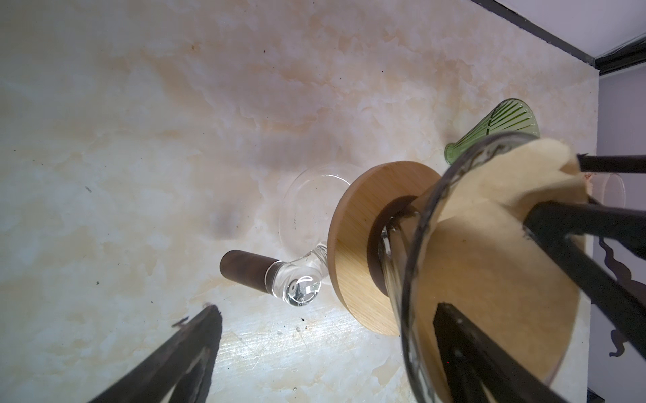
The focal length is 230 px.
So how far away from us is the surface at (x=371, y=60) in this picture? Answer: 26.9 cm
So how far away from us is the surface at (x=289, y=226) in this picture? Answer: 23.3 cm
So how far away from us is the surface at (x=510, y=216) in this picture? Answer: 10.9 cm
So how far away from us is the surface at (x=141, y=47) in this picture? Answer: 18.4 cm
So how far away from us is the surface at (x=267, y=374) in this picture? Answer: 22.7 cm
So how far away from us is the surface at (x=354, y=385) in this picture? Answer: 26.6 cm
